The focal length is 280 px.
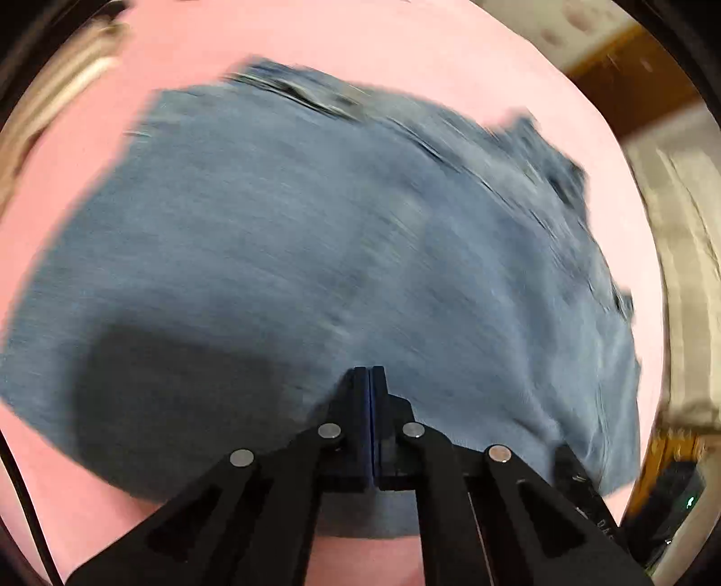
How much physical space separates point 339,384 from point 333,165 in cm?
10.8

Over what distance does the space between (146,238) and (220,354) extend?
0.064 meters

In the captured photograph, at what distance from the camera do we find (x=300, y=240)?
0.378 feet

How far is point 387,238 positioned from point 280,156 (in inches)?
2.75

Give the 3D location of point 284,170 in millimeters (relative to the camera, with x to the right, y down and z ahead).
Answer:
(-37, -67, 122)

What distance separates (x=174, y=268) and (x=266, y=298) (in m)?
0.043

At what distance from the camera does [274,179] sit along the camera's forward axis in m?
0.119

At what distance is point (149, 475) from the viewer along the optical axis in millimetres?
71

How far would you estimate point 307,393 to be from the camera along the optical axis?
0.101m

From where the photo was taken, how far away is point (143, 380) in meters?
0.081

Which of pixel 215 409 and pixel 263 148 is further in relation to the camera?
pixel 263 148

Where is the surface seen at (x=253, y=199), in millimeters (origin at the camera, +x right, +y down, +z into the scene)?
(-47, -48, 113)

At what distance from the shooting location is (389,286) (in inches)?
4.84

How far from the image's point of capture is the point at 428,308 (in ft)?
0.411

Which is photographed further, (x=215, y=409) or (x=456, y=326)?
(x=456, y=326)

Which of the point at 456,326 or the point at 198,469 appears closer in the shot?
the point at 198,469

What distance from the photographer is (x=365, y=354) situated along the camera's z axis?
112mm

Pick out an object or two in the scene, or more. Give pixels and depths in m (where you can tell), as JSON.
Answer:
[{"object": "blue garment", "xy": [315, 234], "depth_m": 0.118}, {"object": "pink bed", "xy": [360, 40]}]
